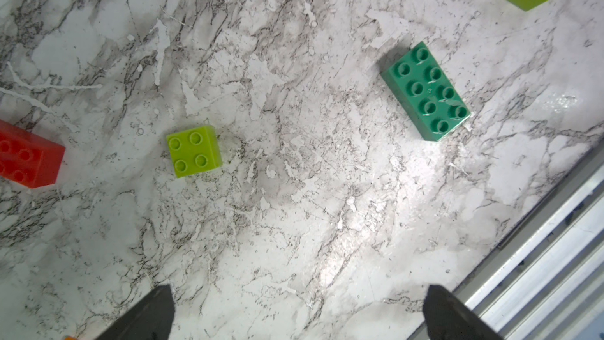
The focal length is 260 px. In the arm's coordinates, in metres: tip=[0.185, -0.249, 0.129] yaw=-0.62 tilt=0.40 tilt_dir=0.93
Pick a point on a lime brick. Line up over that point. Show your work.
Lime brick: pixel (193, 146)
Going straight down, the gripper lands at: (292, 205)
Error right in the image ≈ -0.073 m
Error up in the image ≈ 0.047 m
Image right, in the arm's axes = (cos(yaw), sin(yaw)) = (cos(-0.62), sin(-0.62)) = (0.814, -0.581)
Image up, in the arm's axes = (-sin(yaw), cos(yaw)) = (0.581, 0.814)
Move = error right · image right + error up · image up = -0.073 · (0.814, -0.581) + 0.047 · (0.581, 0.814) = (-0.032, 0.081) m
Goal = tip + move = (0.185, -0.249) + (-0.032, 0.081) = (0.153, -0.168) m
Length of the move = √((-0.032)² + 0.081²) = 0.087 m
Already lined up (within 0.02 m)? 0.087 ≥ 0.02, so no
